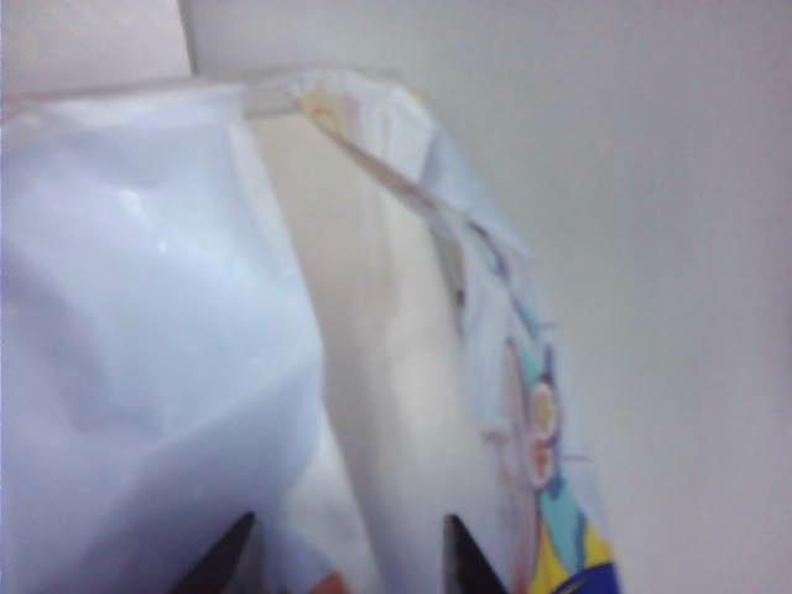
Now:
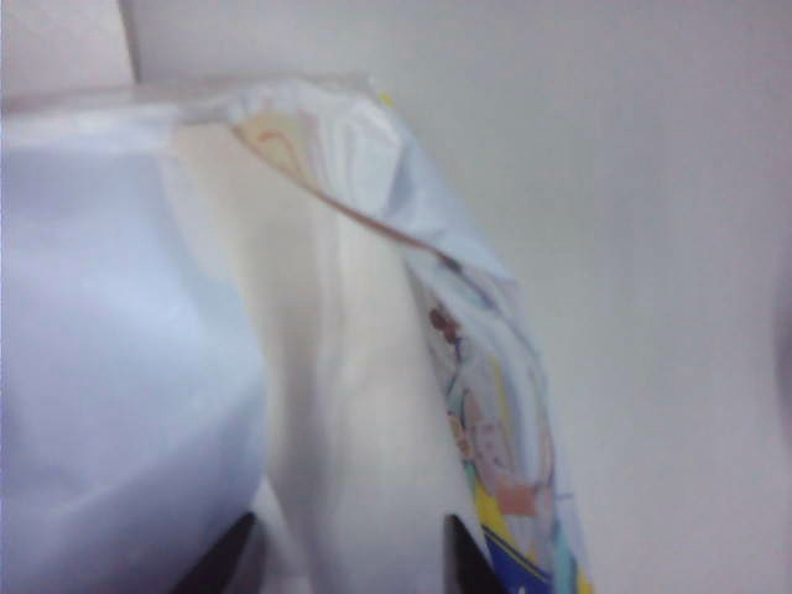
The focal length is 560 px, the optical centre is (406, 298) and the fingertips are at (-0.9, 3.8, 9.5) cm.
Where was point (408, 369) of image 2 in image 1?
[443, 347]
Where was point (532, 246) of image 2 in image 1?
[556, 240]
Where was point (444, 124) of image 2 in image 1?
[472, 121]
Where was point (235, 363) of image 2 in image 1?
[292, 329]
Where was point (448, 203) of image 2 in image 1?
[475, 188]
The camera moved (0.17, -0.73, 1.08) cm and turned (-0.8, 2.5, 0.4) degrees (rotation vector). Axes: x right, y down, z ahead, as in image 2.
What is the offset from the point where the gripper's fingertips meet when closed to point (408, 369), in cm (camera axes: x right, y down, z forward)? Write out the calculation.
Match in image 1: (443, 347)
Lens distortion: small
Corrected for the turn = (443, 347) rotated by (0.8, -2.5, -0.4) degrees = (419, 339)
Parallax in y = 339 - 369 = -30 px
Pixels from centre = 339 - 298 = 41 px
Depth = (focal length * move down - pixels from centre * move ahead) / parallax = (560 * (-0.73) - 41 * 1.08) / (-30) = (-408.8 - 44.28) / (-30) = -453.08 / (-30) = 15.1 cm
Right of the camera = (x - centre x) * depth / focal length = (408 - 406) * 15.1 / 560 = 0.1 cm
Down from the camera = (y - centre y) * depth / focal length = (369 - 298) * 15.1 / 560 = 1.9 cm
From the fingertips = (right, down, depth) - fingertips = (0.1, 1.9, 15.1) - (-0.9, 3.8, 9.5) = (1.0, -1.9, 5.6) cm
Between the fingers? no
